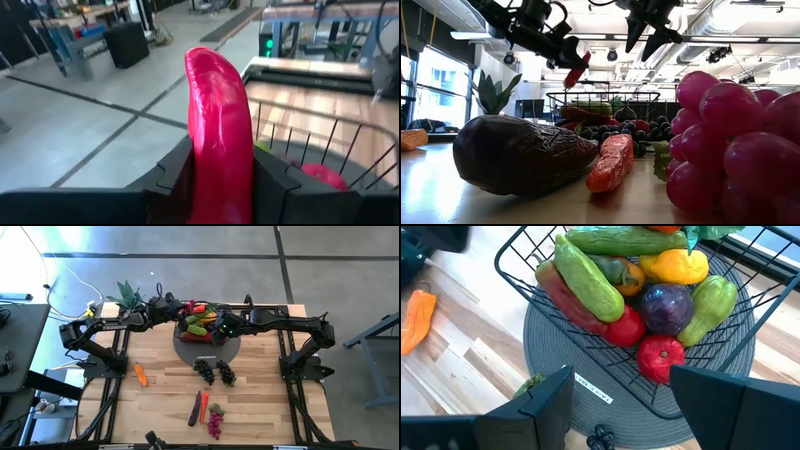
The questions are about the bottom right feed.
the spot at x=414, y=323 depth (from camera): 37.7 cm
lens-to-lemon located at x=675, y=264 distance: 25.8 cm
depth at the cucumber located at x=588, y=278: 23.8 cm
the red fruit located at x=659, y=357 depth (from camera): 25.8 cm
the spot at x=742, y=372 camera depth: 29.6 cm
